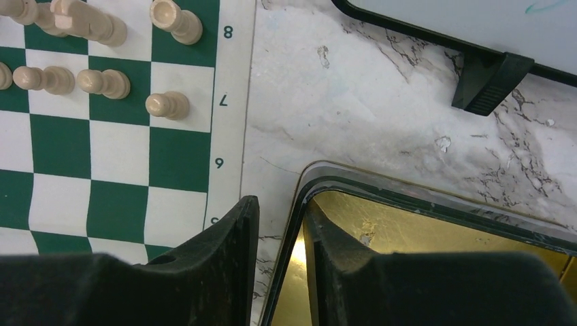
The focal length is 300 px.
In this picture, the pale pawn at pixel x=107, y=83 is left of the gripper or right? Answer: Left.
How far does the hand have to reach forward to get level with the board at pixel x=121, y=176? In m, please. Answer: 0.030 m.
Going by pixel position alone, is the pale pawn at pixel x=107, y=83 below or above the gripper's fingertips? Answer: Above.
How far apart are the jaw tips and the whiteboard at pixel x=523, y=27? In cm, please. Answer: 13.2 cm.
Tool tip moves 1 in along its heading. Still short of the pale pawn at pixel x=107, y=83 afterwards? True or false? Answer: True.
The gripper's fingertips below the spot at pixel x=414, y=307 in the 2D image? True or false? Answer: False.
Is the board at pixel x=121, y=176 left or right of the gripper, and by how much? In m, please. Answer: 0.099 m left.
